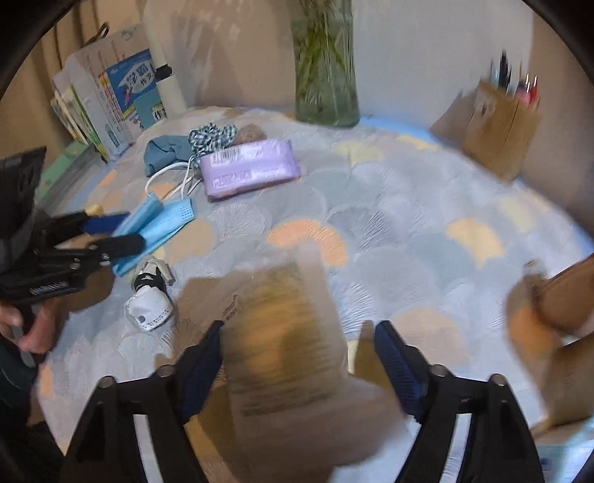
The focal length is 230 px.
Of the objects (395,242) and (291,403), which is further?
(395,242)

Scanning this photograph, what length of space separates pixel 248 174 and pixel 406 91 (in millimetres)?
270

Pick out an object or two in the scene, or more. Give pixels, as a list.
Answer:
- blurred clear packet [286, 334]

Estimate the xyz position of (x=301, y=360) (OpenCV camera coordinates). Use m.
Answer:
(0.001, 0.054, 0.119)

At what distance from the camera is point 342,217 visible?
171 mm

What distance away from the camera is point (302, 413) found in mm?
102

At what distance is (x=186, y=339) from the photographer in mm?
129

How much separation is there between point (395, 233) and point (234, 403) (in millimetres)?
157

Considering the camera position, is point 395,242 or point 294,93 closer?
point 395,242

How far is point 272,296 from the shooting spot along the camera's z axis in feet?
0.461

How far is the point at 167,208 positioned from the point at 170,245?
1.38 inches

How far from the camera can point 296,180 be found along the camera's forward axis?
19.9 centimetres

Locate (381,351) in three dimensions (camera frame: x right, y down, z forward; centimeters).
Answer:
(4.1, 4.4, 10.2)

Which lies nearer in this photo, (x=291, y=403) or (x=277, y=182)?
(x=291, y=403)

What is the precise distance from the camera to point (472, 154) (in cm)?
20.5

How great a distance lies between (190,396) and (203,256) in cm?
11.6

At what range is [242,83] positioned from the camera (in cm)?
32.2

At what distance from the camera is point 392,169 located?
0.200m
